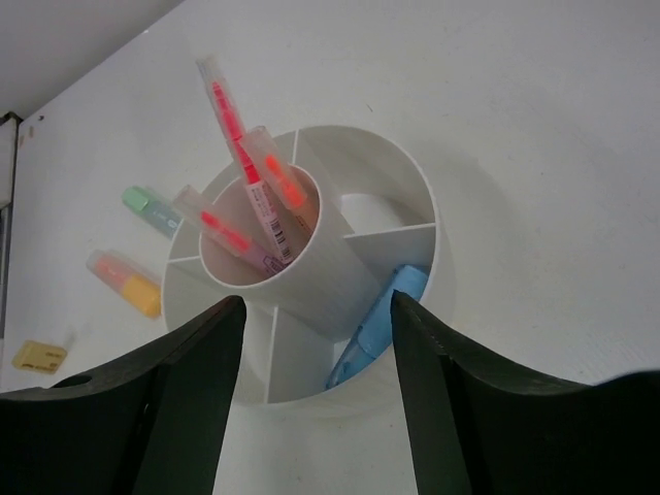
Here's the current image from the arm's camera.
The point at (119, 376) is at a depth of 3.0 in.
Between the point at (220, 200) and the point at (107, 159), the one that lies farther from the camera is the point at (107, 159).
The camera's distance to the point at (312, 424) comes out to 9.8 in.
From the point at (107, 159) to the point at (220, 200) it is 14.0 in.
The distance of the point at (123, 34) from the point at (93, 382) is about 26.7 in.
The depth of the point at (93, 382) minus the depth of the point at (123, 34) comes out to -20.5 in.
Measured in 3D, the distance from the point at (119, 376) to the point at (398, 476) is 7.5 in.
